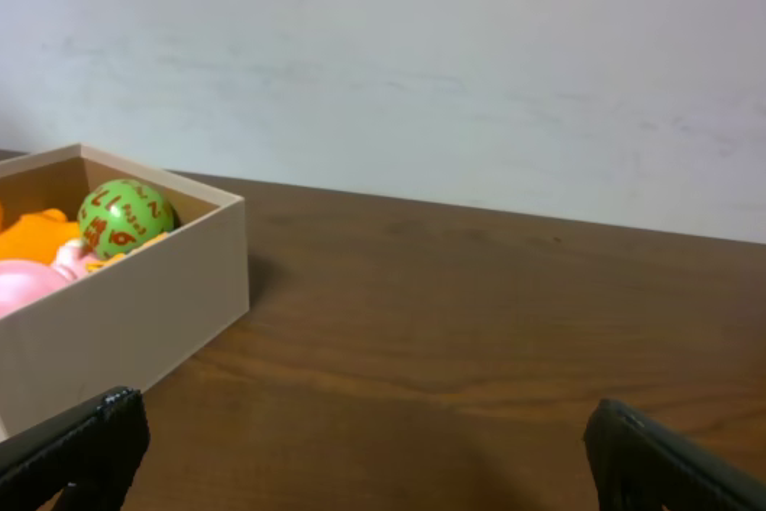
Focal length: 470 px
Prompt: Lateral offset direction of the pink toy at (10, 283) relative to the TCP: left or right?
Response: left

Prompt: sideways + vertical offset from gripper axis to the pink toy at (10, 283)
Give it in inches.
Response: 8.5 in to the left, then 2.4 in down

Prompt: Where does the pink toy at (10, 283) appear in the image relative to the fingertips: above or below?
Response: above

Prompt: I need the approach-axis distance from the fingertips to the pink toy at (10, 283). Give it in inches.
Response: 7.1 in

